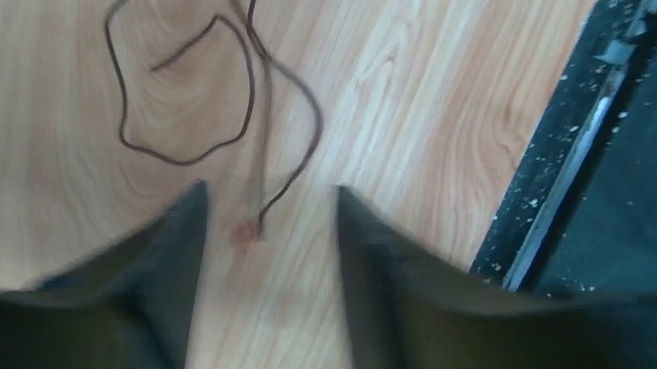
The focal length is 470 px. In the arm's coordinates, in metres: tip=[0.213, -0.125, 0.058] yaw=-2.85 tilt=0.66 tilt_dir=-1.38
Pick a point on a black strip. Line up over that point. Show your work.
Black strip: pixel (608, 81)
Spot straight below the gripper: (260, 148)
Error right in the picture ≈ 0.166 m
Error up in the picture ≈ 0.029 m
Picture right, in the arm's axes = (cos(yaw), sin(yaw)) = (cos(-2.85), sin(-2.85)) = (-0.958, -0.287)
Picture up, in the arm's axes = (-sin(yaw), cos(yaw)) = (0.287, -0.958)
Move = error right * picture right + error up * picture up = 0.166 * (-0.958, -0.287) + 0.029 * (0.287, -0.958) = (-0.151, -0.075) m
New position = tip + move = (0.213, -0.125) + (-0.151, -0.075) = (0.062, -0.200) m
Distance to move = sqrt((-0.151)^2 + (-0.075)^2) = 0.169 m
Already lined up (within 0.02 m)? 0.169 >= 0.02, so no
